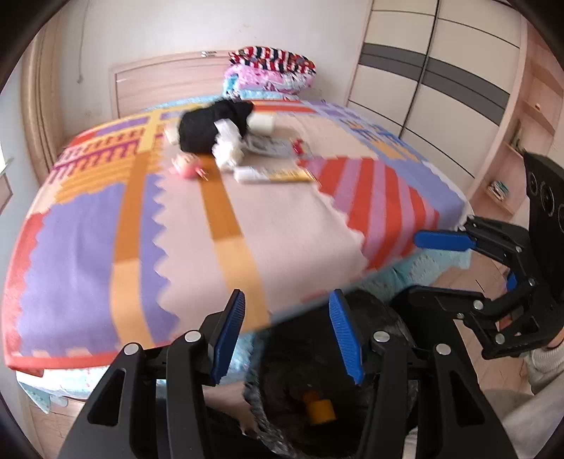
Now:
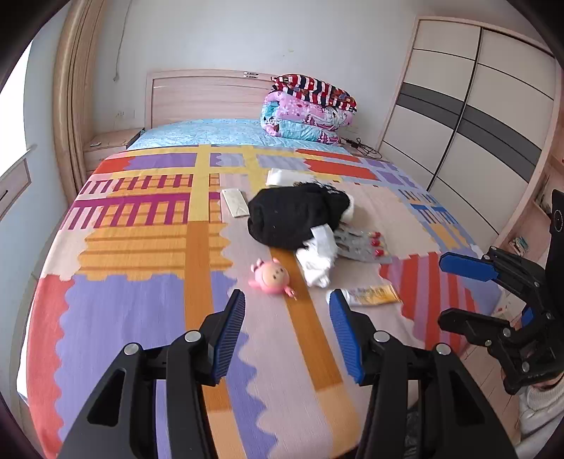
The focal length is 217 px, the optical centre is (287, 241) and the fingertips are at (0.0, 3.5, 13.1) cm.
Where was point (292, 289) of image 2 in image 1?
[202, 170]
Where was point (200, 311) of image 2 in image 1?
[134, 198]
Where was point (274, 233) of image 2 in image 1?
[191, 137]
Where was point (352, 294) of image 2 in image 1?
[258, 171]
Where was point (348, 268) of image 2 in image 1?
[263, 161]
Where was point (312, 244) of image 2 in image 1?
[219, 136]
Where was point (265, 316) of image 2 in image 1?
[180, 193]
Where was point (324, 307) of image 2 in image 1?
[234, 186]
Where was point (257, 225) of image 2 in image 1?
[181, 137]
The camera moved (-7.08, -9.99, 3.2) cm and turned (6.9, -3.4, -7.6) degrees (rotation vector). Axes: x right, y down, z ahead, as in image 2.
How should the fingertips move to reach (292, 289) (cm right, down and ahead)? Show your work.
Match in image 1: (202, 170)
Lens distortion: too large to triangulate
Estimated depth ≈ 18.5 cm
Right of the camera = (x − centre x) × depth / focal length = (292 − 287) × 18.5 / 217 = 0.4 cm
Down from the camera = (y − centre y) × depth / focal length = (289 − 241) × 18.5 / 217 = 4.1 cm
From the fingertips = (right, down, depth) − fingertips = (0.4, 4.1, 18.5) − (0.0, 3.5, 13.1) = (0.4, 0.6, 5.4) cm
Would the fingertips close on that exact spot? no
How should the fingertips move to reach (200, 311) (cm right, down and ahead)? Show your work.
Match in image 1: (134, 198)
Lens distortion: too large to triangulate
Estimated depth ≈ 16.1 cm
Right of the camera ≈ -7.2 cm
Down from the camera ≈ 5.7 cm
From the fingertips = (right, down, depth) − fingertips = (-7.2, 5.7, 16.1) − (0.0, 3.5, 13.1) = (-7.2, 2.2, 3.0) cm
Would the fingertips close on that exact spot? no
